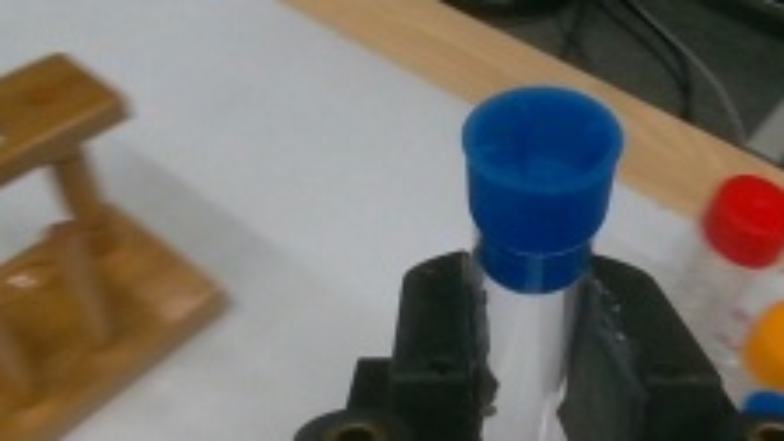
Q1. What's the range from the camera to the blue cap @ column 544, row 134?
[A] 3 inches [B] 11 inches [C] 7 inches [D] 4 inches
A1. [A] 3 inches

